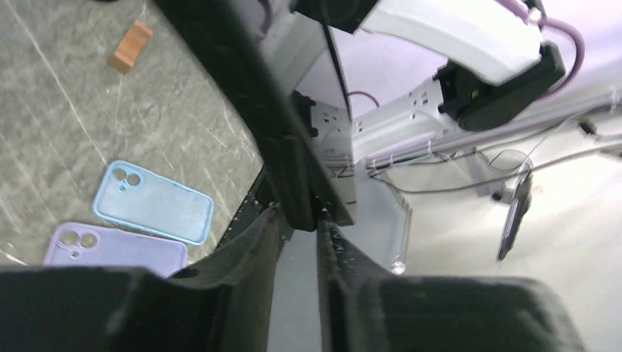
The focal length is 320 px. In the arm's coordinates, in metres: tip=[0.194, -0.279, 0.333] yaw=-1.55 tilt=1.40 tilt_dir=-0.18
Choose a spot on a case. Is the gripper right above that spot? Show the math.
Case: at (143, 201)
Where the gripper would land: (77, 270)
Gap right in the picture ~ 0.050 m
Gap up in the picture ~ 0.093 m
Picture right, in the arm's axes = (cos(yaw), sin(yaw)) = (cos(-1.55), sin(-1.55)) = (0.021, -1.000)
Picture up, in the arm's axes = (-sin(yaw), cos(yaw)) = (1.000, 0.021)
Move = gap right * picture right + gap up * picture up = 0.050 * (0.021, -1.000) + 0.093 * (1.000, 0.021) = (0.094, -0.048) m
Goal = tip + move = (0.194, -0.279) + (0.094, -0.048) = (0.288, -0.327) m
Length of the move = sqrt(0.094**2 + (-0.048)**2) = 0.106 m
Lined up (within 0.02 m)? 0.106 >= 0.02, so no
